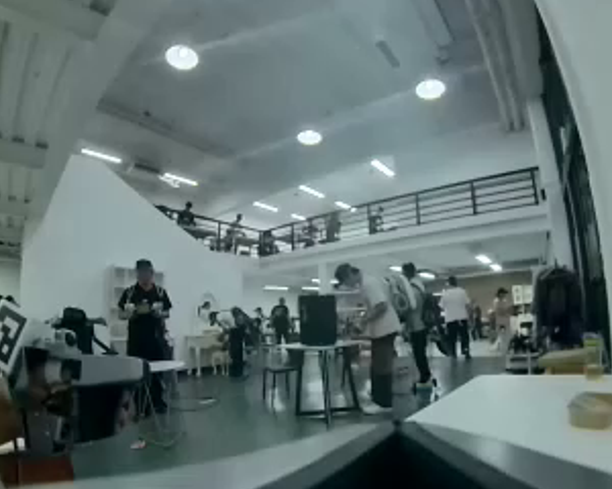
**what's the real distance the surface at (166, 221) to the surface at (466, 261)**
6.55 metres

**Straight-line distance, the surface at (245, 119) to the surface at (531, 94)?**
6.41 metres

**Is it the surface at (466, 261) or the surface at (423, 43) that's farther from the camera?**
the surface at (466, 261)

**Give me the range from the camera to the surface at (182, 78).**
6.56 metres

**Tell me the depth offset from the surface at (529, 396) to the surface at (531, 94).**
3.40 metres

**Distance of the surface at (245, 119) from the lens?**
7.73 metres

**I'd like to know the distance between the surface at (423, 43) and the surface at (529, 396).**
5.93 metres

